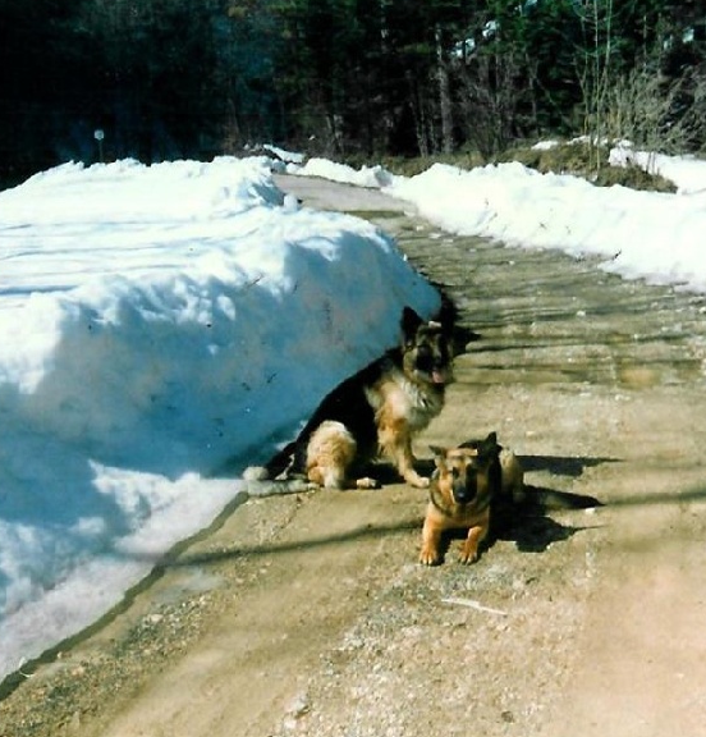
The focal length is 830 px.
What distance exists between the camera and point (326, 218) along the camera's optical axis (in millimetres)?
12871

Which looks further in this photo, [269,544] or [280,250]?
[280,250]

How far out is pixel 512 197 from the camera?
18772 mm

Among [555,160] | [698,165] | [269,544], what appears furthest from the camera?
[555,160]

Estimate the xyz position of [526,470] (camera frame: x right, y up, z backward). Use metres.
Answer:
(1.23, -0.72, -5.90)

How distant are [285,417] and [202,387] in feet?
2.43

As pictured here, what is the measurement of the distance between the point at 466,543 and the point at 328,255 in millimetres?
5710

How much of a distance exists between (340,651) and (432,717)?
0.64 m

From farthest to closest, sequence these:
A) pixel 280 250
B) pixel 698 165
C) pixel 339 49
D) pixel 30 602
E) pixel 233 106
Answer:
pixel 233 106 > pixel 339 49 > pixel 698 165 > pixel 280 250 > pixel 30 602

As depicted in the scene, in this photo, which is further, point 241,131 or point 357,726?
point 241,131

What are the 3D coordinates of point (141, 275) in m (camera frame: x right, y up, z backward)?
(-2.06, 0.90, -8.10)

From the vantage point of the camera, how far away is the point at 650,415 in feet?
22.5

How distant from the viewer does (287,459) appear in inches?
247

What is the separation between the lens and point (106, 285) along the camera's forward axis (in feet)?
23.9

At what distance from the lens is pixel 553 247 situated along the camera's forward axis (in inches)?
609

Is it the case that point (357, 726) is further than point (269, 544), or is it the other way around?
point (269, 544)

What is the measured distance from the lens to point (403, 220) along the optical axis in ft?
69.4

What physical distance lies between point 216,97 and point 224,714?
60.7m

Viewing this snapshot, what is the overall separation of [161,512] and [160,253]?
6.40 metres

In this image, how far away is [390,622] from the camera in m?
4.23

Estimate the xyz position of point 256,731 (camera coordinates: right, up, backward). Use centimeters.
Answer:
(-41, -152, -350)

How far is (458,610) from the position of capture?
4288mm

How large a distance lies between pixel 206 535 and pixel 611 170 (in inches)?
806
